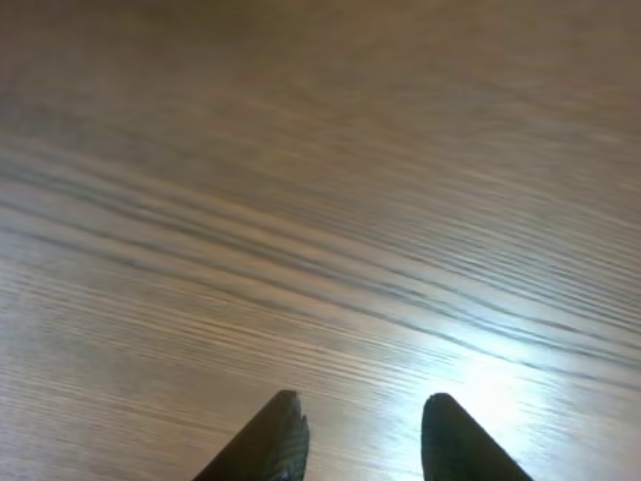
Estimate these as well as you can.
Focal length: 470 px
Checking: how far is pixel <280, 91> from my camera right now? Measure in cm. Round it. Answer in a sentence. Pixel <280, 91> has a depth from the camera of 16 centimetres.
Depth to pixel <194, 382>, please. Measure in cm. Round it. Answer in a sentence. Pixel <194, 382> lies at roughly 20 centimetres from the camera.
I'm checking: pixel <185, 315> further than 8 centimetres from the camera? yes
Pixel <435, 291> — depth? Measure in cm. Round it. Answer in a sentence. Pixel <435, 291> lies at roughly 18 centimetres from the camera.
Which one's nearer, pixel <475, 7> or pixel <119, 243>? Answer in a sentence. For pixel <475, 7> versus pixel <119, 243>, closer to the camera is pixel <475, 7>.
